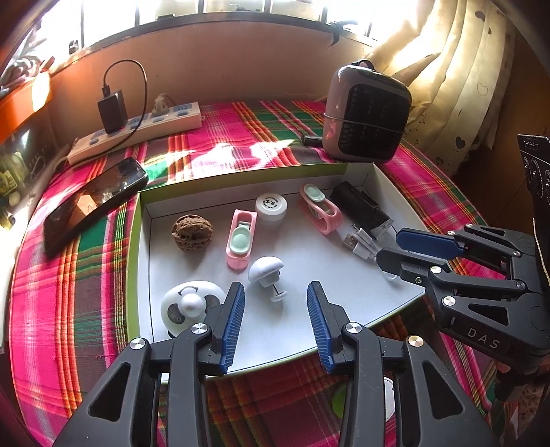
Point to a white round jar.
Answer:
(272, 207)

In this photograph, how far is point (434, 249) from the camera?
0.423 ft

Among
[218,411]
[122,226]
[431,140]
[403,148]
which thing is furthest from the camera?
[431,140]

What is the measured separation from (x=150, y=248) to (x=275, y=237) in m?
0.108

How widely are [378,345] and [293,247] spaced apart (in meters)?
0.117

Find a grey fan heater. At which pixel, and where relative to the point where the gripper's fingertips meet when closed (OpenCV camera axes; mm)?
(366, 113), offset (111, -179, 78)

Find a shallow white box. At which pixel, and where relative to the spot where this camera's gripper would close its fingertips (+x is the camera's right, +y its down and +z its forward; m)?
[385, 182], offset (0.118, -0.089, 0.069)

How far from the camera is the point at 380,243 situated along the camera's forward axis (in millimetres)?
186

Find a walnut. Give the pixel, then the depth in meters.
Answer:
[191, 232], 0.145 meters

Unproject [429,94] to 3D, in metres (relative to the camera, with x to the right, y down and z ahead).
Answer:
(0.430, -0.388, 0.375)

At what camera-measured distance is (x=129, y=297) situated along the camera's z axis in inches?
3.90

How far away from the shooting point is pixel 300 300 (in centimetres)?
14.8

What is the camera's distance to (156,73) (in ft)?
0.972

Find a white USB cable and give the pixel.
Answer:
(361, 248)

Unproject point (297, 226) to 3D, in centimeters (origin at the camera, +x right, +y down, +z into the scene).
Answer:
(2.0, -0.7, 18.8)

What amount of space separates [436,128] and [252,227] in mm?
721

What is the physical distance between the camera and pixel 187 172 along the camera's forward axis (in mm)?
222

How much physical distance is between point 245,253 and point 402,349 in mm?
111

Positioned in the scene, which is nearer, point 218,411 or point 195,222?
point 218,411

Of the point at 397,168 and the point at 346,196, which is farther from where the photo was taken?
the point at 397,168

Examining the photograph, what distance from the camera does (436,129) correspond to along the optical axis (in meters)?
0.483

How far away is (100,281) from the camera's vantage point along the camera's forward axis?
134 mm

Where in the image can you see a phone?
(93, 201)
